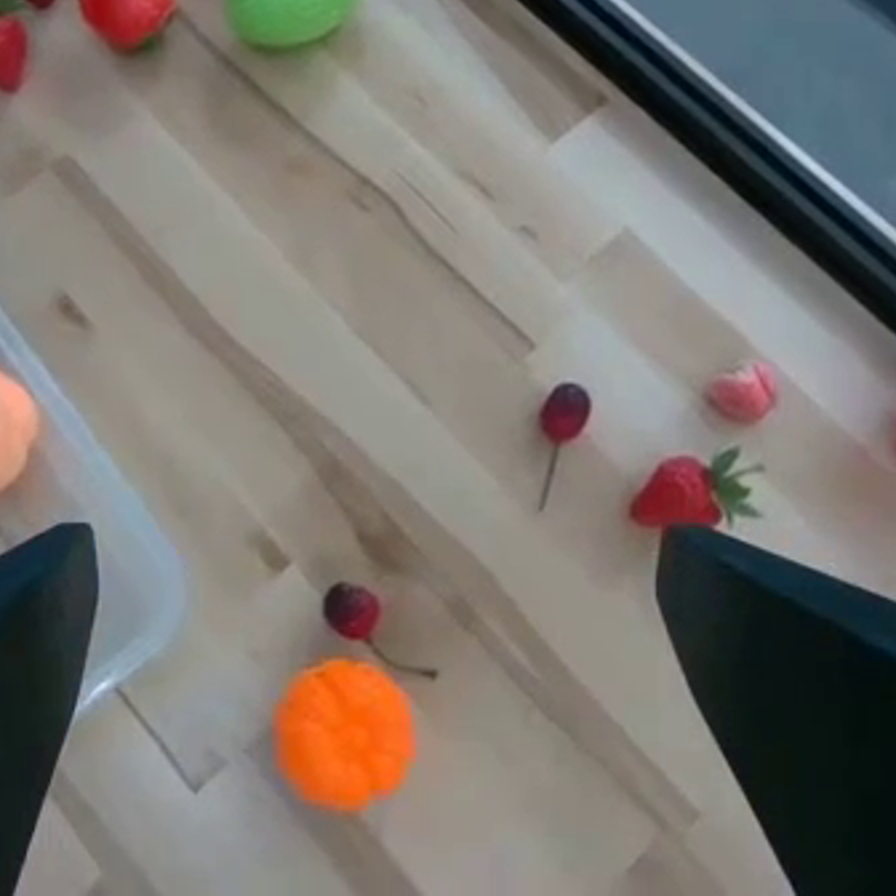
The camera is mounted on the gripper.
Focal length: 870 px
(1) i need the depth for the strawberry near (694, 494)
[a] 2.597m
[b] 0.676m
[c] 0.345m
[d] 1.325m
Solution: c
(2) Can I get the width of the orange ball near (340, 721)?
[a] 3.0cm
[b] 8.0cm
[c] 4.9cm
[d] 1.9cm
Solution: c
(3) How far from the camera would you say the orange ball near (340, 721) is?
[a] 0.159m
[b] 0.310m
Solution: b
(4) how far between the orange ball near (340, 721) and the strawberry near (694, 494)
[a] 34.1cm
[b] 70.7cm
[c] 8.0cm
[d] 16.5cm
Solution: d
